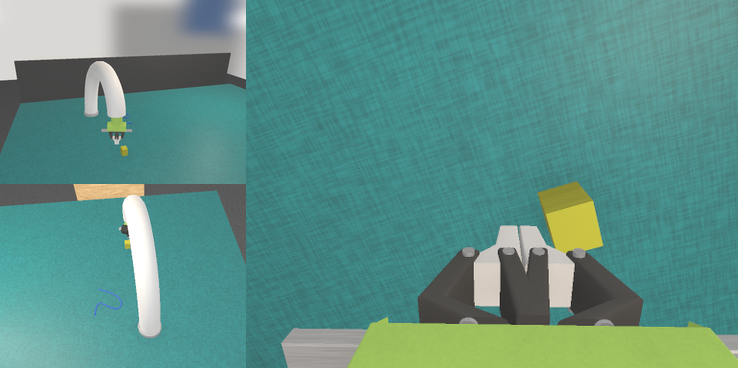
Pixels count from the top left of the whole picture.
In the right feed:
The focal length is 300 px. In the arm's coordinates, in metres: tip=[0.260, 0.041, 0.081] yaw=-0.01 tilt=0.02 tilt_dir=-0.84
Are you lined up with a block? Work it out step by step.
Block: pixel (570, 217)
Going straight down, the gripper lands at: (511, 201)
Offset right in the image ≈ 0.030 m
Offset up in the image ≈ 0.004 m
Image right, in the arm's axes = (cos(yaw), sin(yaw)) = (cos(-0.01), sin(-0.01)) = (1.000, -0.010)
Image up, in the arm's axes = (-sin(yaw), cos(yaw)) = (0.010, 1.000)
Move = offset right · image right + offset up · image up = 0.030 · (1.000, -0.010) + 0.004 · (0.010, 1.000) = (0.030, 0.004) m
Goal = tip + move = (0.260, 0.041) + (0.030, 0.004) = (0.290, 0.045) m
Distance to move = √(0.030² + 0.004²) = 0.030 m
Lined up (within 0.02 m)? 0.030 ≥ 0.02, so no
